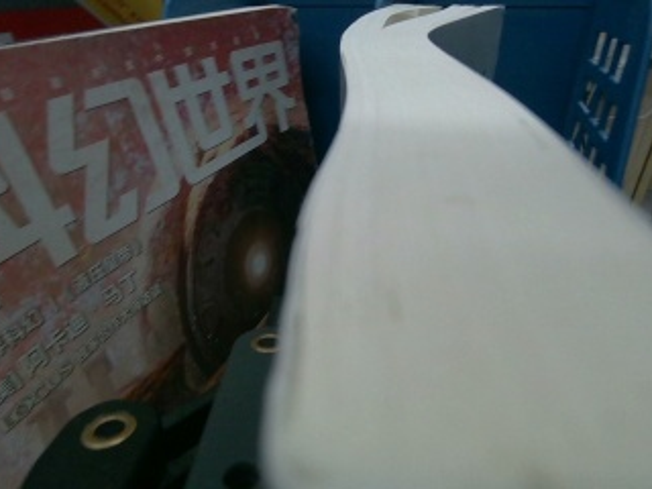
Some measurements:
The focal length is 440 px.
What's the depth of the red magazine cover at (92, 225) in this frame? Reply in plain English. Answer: 5.1in.
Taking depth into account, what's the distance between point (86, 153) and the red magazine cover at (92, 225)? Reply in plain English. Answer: Looks like 0.8in.
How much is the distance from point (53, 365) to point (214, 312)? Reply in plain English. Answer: approx 2.6in
